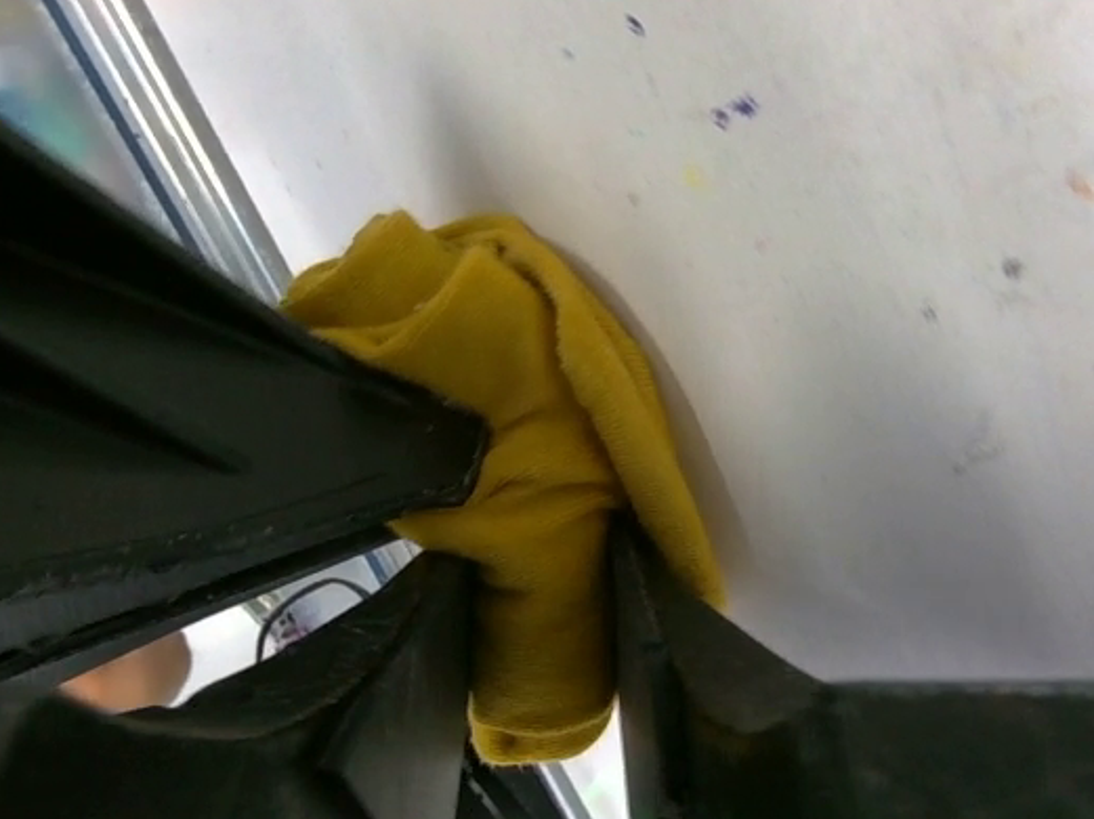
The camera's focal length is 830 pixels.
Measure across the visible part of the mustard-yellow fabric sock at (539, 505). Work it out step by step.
Real span ≈ 7.9 cm
Endpoints: (413, 218), (613, 672)
Span in pixels = √((613 − 413)² + (672 − 218)²) = 496 px
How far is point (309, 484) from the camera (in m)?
0.11
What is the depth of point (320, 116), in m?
0.17
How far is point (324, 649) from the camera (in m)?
0.09
